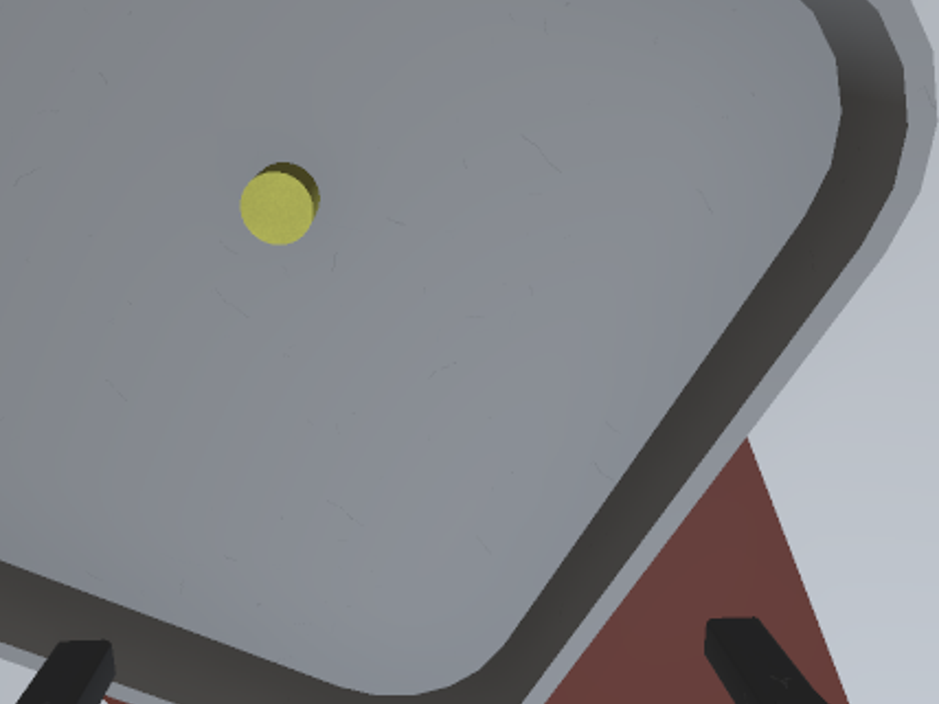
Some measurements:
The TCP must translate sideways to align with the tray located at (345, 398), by 17 millimetres left.
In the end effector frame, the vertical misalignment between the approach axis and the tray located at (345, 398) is 13 millimetres up.
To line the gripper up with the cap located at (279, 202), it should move 31 millimetres left and 71 millimetres up.
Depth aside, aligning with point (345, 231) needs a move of 16 millimetres left and 62 millimetres up.
